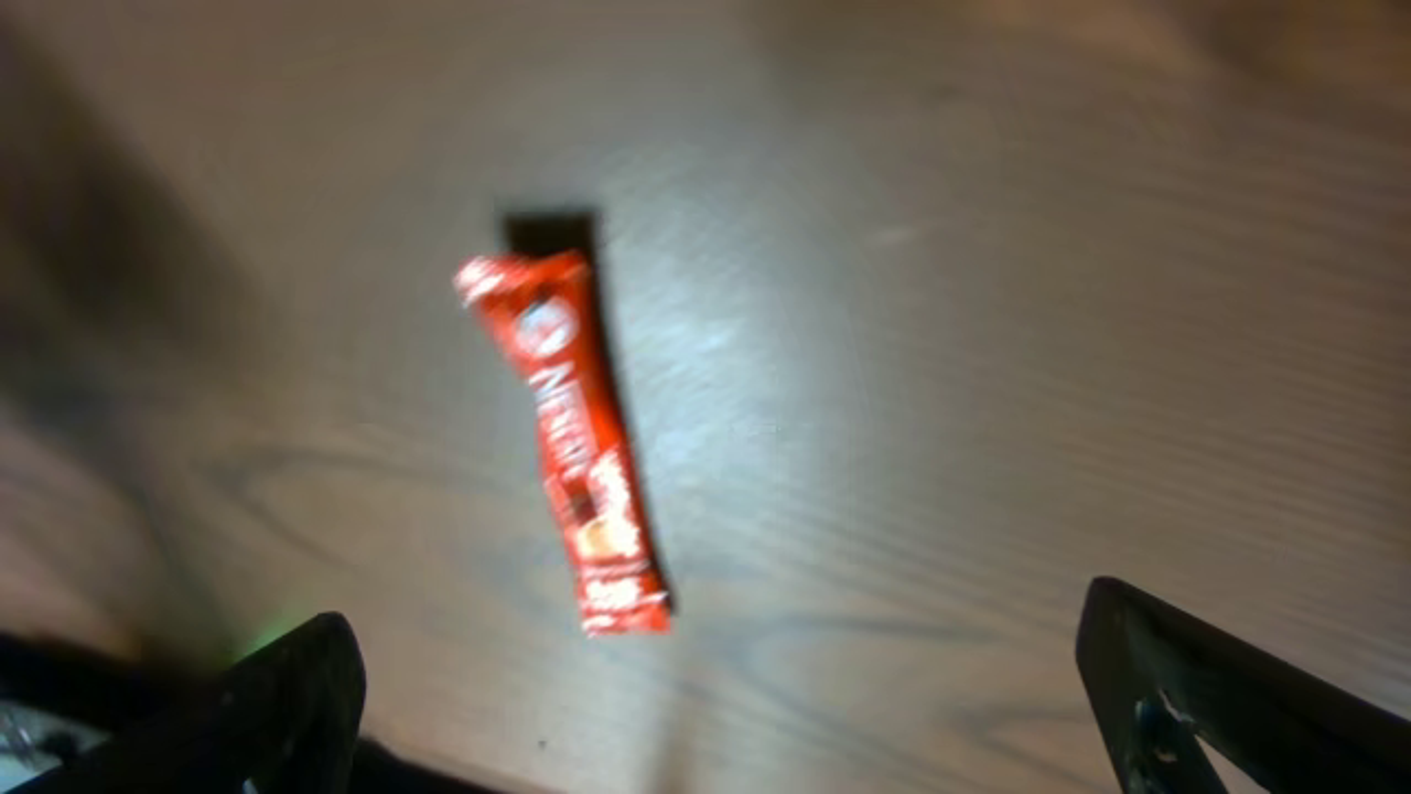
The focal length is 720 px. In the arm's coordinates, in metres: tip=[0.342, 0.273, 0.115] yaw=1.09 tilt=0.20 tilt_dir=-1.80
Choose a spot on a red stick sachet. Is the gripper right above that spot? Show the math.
Red stick sachet: at (532, 294)
Where the gripper would land: (785, 320)
Error right in the picture ≈ -0.070 m
Error up in the picture ≈ 0.007 m
Picture right, in the arm's axes = (cos(yaw), sin(yaw)) = (cos(1.09), sin(1.09)) = (0.462, 0.887)
Picture up, in the arm's axes = (-sin(yaw), cos(yaw)) = (-0.887, 0.462)
Move = error right × picture right + error up × picture up = -0.070 × (0.462, 0.887) + 0.007 × (-0.887, 0.462) = (-0.039, -0.059) m
Target = tip + move = (0.342, 0.273) + (-0.039, -0.059) = (0.303, 0.214) m
Distance to move = √((-0.039)² + (-0.059)²) = 0.071 m
Lined up (within 0.02 m)? 0.071 ≥ 0.02, so no
